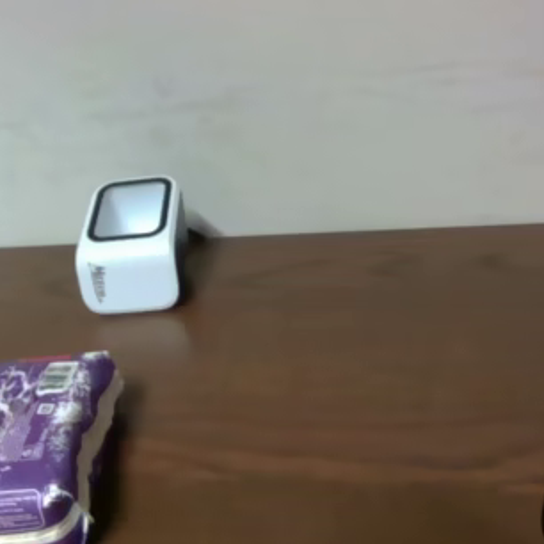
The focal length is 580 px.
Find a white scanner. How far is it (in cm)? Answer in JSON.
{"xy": [132, 244], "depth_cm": 48.9}
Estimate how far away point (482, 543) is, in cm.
27.5
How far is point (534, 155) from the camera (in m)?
0.53
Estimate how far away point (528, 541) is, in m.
0.27
